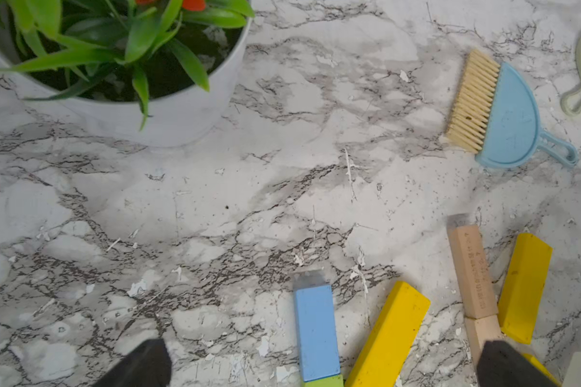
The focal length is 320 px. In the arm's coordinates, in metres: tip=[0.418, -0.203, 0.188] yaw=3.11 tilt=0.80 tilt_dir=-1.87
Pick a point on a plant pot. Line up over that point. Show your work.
Plant pot: at (174, 117)
Going straight down, the gripper lands at: (262, 305)
Offset right in the image ≈ -0.063 m
Offset up in the image ≈ 0.100 m
Image right, in the arm's axes = (cos(yaw), sin(yaw)) = (cos(3.11), sin(3.11)) = (-1.000, 0.032)
Image up, in the arm's axes = (-sin(yaw), cos(yaw)) = (-0.032, -1.000)
Move = offset right × image right + offset up × image up = -0.063 × (-1.000, 0.032) + 0.100 × (-0.032, -1.000) = (0.060, -0.102) m
New position = tip + move = (0.418, -0.203) + (0.060, -0.102) = (0.478, -0.305) m
Length of the move = √(0.060² + (-0.102)²) = 0.118 m
Lined up already (within 0.02 m)? 0.118 ≥ 0.02, so no
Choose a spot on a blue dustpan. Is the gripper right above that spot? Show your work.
Blue dustpan: at (510, 121)
Going straight down, the gripper lands at: (262, 305)
Offset right in the image ≈ 0.258 m
Offset up in the image ≈ 0.171 m
Image right, in the arm's axes = (cos(yaw), sin(yaw)) = (cos(3.11), sin(3.11)) = (-1.000, 0.032)
Image up, in the arm's axes = (-sin(yaw), cos(yaw)) = (-0.032, -1.000)
Move = offset right × image right + offset up × image up = 0.258 × (-1.000, 0.032) + 0.171 × (-0.032, -1.000) = (-0.263, -0.163) m
New position = tip + move = (0.418, -0.203) + (-0.263, -0.163) = (0.155, -0.366) m
Length of the move = √((-0.263)² + (-0.163)²) = 0.309 m
Lined up (within 0.02 m)? 0.309 ≥ 0.02, so no
